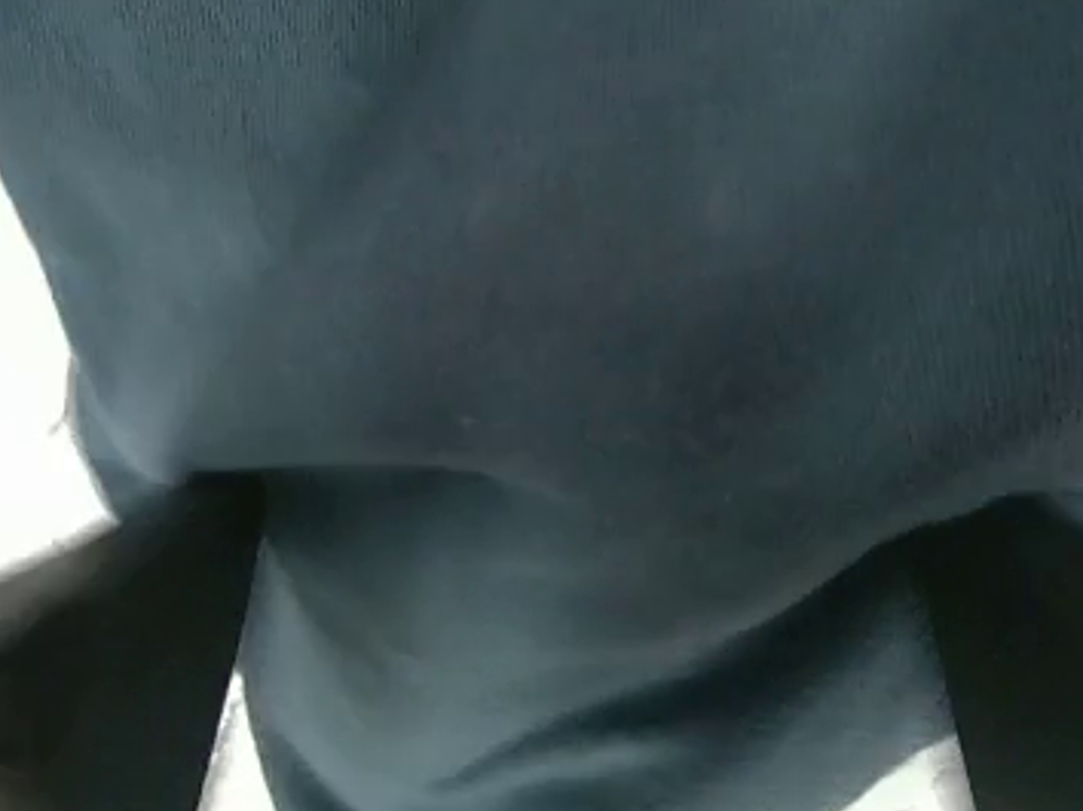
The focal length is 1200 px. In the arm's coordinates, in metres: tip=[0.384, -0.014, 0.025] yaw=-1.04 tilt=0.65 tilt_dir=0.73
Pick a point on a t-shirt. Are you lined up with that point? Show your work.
T-shirt: at (806, 78)
Going straight down, the gripper lands at: (582, 479)
Error right in the picture ≈ 0.025 m
Error up in the picture ≈ 0.049 m
Picture right, in the arm's axes = (cos(yaw), sin(yaw)) = (cos(-1.04), sin(-1.04)) = (0.506, -0.862)
Picture up, in the arm's axes = (-sin(yaw), cos(yaw)) = (0.862, 0.506)
Move = error right × picture right + error up × picture up = 0.025 × (0.506, -0.862) + 0.049 × (0.862, 0.506) = (0.055, 0.003) m
New position = tip + move = (0.384, -0.014) + (0.055, 0.003) = (0.439, -0.011) m
Distance to move = √(0.055² + 0.003²) = 0.055 m
Lined up (within 0.02 m)? 0.055 ≥ 0.02, so no
